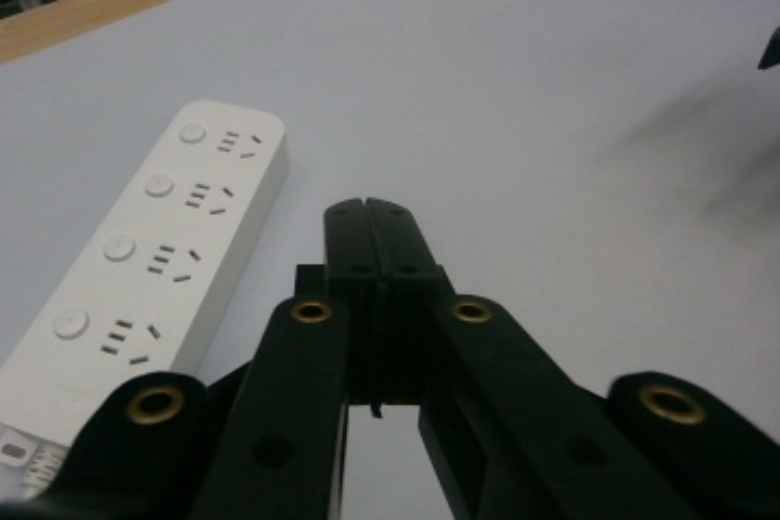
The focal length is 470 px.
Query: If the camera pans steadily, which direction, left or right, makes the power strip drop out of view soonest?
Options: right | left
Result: right
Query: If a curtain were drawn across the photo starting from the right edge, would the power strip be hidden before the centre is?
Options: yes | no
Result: no
